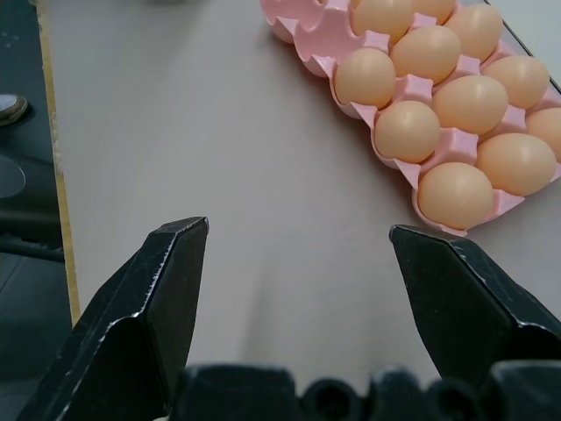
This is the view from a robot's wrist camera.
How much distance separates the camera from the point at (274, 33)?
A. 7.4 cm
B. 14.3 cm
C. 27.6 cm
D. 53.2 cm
C.

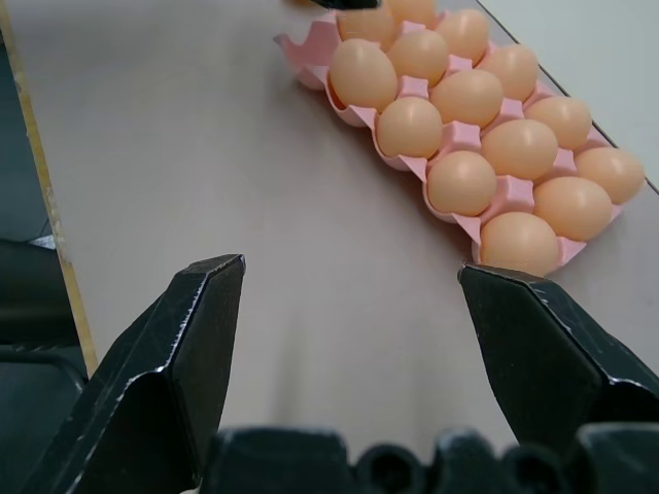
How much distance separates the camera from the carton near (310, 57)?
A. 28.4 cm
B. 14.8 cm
A.

